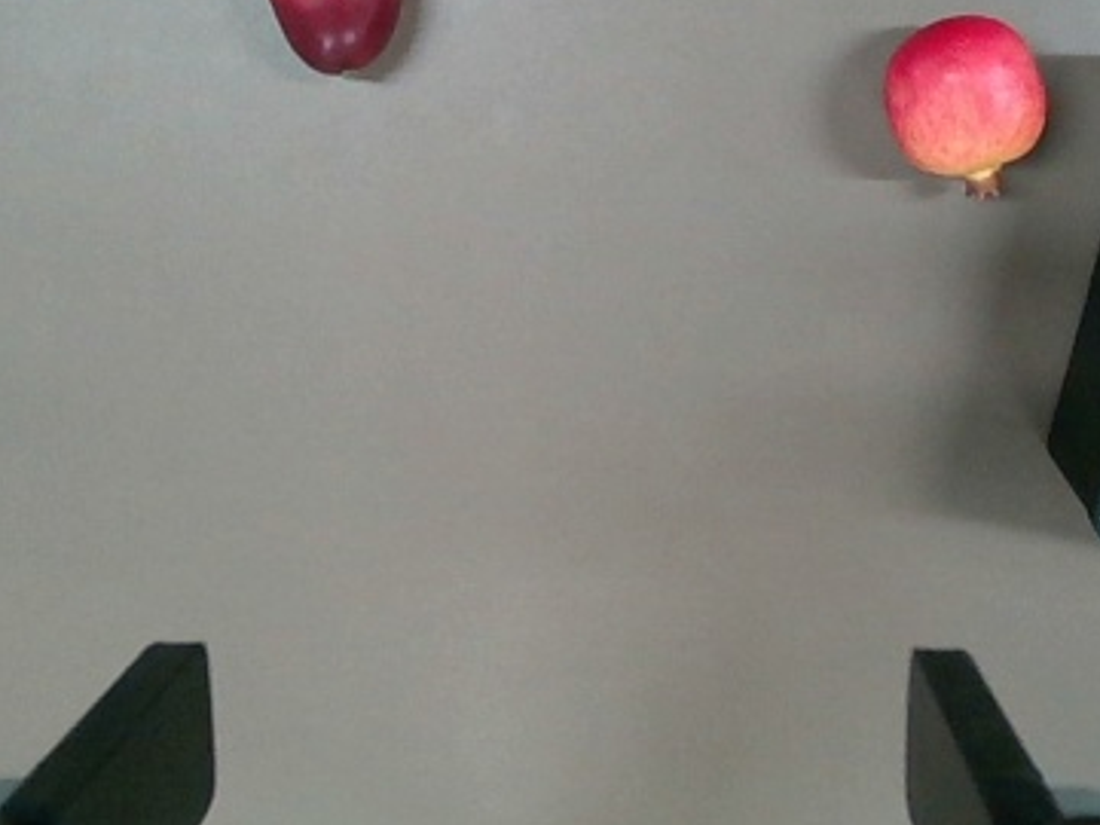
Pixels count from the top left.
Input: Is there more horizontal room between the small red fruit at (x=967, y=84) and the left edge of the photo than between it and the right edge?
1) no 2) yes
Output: 2
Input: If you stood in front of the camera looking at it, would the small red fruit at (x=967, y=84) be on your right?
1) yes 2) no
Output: 2
